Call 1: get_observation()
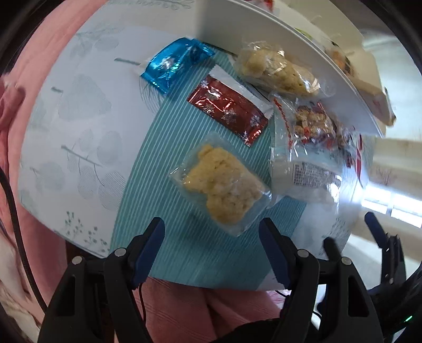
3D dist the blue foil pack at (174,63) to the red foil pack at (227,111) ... 7.9 centimeters
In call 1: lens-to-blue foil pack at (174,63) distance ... 13.6 centimeters
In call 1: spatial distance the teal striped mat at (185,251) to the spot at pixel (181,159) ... 11.2 centimeters
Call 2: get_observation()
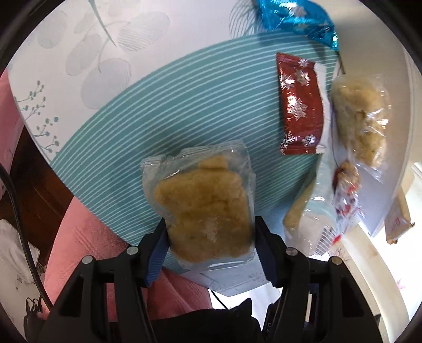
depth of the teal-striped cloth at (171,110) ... 8.7 centimeters
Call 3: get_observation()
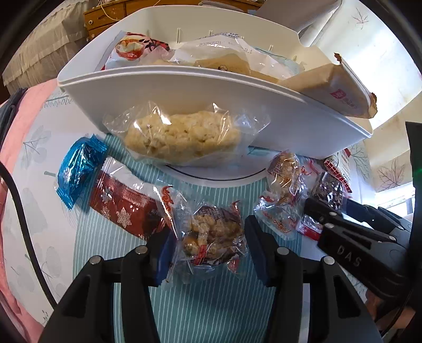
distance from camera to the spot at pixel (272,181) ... 12.1 centimeters
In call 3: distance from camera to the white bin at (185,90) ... 8.8 centimeters
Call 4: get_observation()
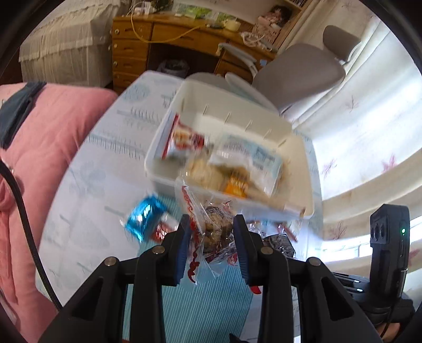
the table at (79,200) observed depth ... 22.4 centimeters
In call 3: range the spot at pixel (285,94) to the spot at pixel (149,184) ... 11.8 centimeters
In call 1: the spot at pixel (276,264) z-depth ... 8.0 centimeters
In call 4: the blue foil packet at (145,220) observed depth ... 23.6 centimeters
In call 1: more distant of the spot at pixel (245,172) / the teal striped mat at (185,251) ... the teal striped mat at (185,251)
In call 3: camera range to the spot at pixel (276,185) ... 11.9 centimeters
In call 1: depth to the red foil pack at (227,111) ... 16.6 centimeters
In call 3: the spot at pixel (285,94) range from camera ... 8.2 centimeters
